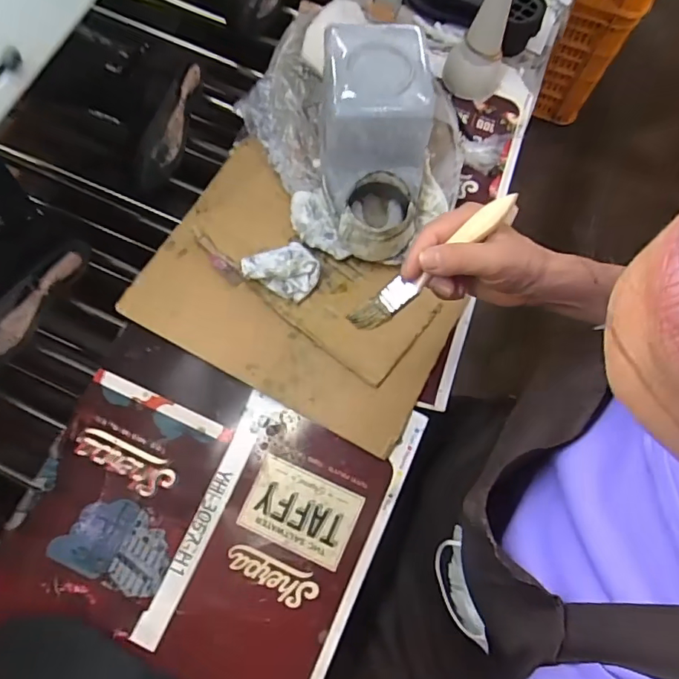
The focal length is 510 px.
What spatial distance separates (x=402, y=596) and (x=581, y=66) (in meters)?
1.414

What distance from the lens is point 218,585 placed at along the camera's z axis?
47.9cm

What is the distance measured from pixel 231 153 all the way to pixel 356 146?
0.646 feet

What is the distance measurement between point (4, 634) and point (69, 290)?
34.9 cm

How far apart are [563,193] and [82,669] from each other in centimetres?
179.3

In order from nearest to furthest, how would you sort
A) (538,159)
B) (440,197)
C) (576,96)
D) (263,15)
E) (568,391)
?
(568,391)
(440,197)
(263,15)
(576,96)
(538,159)

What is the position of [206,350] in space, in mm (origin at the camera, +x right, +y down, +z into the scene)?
(-137, 11, 523)

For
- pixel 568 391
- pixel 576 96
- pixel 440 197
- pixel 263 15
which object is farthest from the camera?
pixel 576 96

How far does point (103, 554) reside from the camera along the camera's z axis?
0.485 metres

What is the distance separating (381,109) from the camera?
1.520 feet

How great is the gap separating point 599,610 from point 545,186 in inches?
68.07

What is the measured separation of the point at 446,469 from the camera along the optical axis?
575 mm

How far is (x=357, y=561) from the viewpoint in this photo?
48.7 centimetres

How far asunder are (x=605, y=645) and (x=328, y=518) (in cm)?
32.7

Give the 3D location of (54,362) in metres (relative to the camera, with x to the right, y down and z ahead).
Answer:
(-0.325, 0.026, 0.579)

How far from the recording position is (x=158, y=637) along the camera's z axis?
1.525 ft

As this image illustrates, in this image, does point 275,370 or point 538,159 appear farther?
point 538,159

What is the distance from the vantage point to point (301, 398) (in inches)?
20.03

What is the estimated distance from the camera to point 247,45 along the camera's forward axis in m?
0.735

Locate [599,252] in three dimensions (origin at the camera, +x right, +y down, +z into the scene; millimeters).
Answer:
(942, -317, 1844)

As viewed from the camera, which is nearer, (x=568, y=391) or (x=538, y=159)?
(x=568, y=391)

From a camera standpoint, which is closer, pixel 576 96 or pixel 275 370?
pixel 275 370

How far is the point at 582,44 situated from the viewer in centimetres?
130.3
